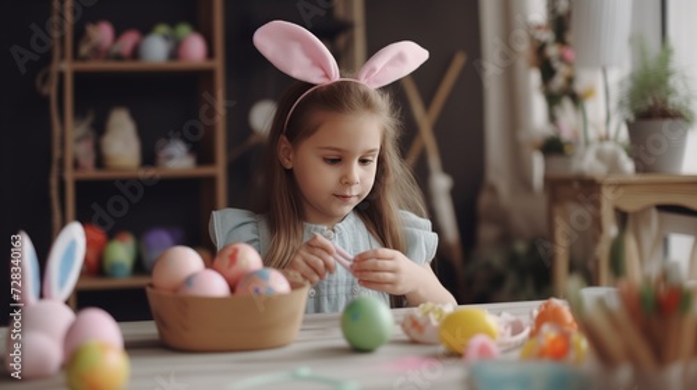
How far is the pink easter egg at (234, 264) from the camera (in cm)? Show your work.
Endpoints: (221, 275), (254, 248)
Actual size ≈ 4.8 cm
Size in the image = √((254 − 221)² + (275 − 248)²) = 43 px
Focal length ≈ 870 px
Depth = focal length × actual size / size in the image = 870 × 4.8 / 43 = 97.1 cm
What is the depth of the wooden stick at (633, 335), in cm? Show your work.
Endpoints: (608, 301), (643, 370)
Actual size ≈ 5.7 cm
Size in the image = √((643 − 608)² + (370 − 301)²) = 77 px
Depth = focal length × actual size / size in the image = 870 × 5.7 / 77 = 64.4 cm
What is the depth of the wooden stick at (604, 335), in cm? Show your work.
Endpoints: (591, 308), (621, 363)
Actual size ≈ 4.6 cm
Size in the image = √((621 − 591)² + (363 − 308)²) = 63 px
Depth = focal length × actual size / size in the image = 870 × 4.6 / 63 = 63.5 cm
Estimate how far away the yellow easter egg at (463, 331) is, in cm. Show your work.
Endpoints: (440, 340), (492, 316)
Actual size ≈ 6.0 cm
Size in the image = √((492 − 440)² + (340 − 316)²) = 57 px
Depth = focal length × actual size / size in the image = 870 × 6.0 / 57 = 91.6 cm
